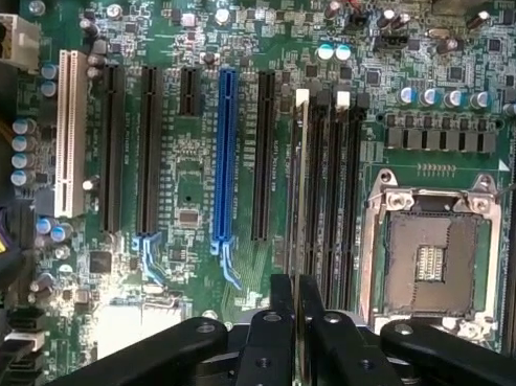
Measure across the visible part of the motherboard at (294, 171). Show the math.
Physical size: about 27.0 cm
Endpoints: (15, 184), (514, 162)
Apparent size = sqrt((514 - 15)^2 + (184 - 162)^2) = 499 px
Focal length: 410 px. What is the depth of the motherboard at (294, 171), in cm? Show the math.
Depth = focal length * physical size / apparent size = 410 * 27.0 / 499 = 22.2 cm
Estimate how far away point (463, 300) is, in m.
0.228
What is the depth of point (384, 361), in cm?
8.4
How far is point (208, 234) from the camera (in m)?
0.227
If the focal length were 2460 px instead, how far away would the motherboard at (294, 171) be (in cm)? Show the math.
Depth = focal length * physical size / apparent size = 2460 * 27.0 / 499 = 133.1 cm
